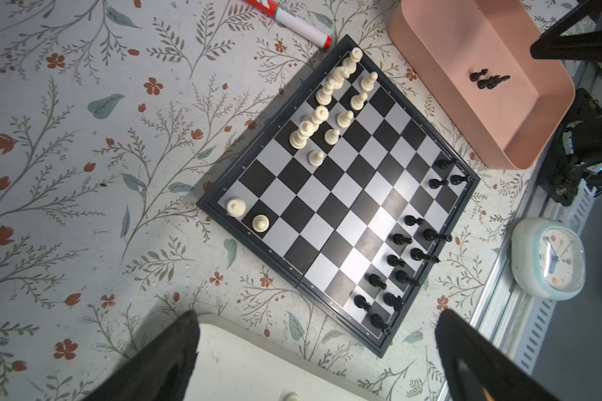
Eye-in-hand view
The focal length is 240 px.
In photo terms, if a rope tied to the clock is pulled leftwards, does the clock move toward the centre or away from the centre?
Toward the centre.
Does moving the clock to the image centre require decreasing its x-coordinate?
Yes.
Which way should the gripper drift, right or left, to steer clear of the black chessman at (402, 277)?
Left.
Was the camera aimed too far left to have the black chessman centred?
Yes.
